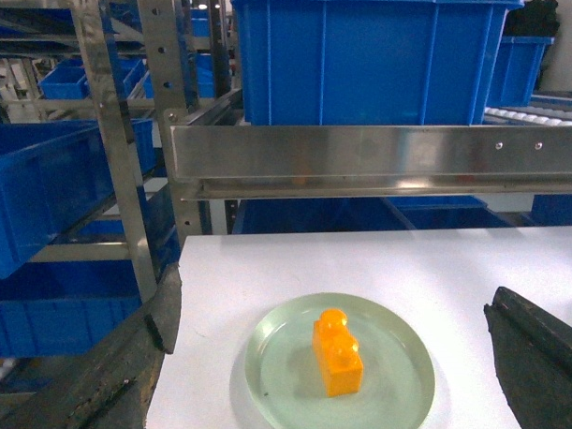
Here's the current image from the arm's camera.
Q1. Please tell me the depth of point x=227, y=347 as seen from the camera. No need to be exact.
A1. 390 mm

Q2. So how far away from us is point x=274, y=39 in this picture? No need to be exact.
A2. 450 mm

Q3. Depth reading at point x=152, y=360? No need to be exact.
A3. 86 mm

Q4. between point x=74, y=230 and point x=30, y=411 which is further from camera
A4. point x=74, y=230

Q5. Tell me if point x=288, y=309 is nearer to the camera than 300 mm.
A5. nope

